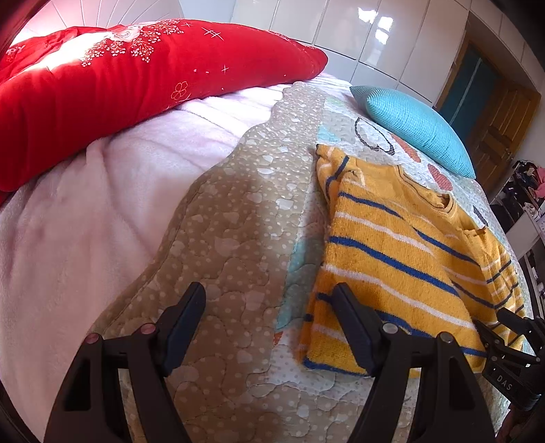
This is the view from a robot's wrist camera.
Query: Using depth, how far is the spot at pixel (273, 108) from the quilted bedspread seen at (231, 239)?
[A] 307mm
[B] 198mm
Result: A
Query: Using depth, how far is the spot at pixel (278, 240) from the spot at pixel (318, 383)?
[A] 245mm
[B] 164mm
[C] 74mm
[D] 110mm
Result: D
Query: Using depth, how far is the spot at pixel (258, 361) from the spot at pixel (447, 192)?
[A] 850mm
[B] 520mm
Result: B
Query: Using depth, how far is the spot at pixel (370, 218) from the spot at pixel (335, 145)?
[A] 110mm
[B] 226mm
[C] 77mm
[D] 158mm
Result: B
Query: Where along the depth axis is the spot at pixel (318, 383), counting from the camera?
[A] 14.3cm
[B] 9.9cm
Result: B
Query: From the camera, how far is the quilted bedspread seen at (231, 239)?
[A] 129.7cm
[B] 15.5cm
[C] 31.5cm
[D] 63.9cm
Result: B
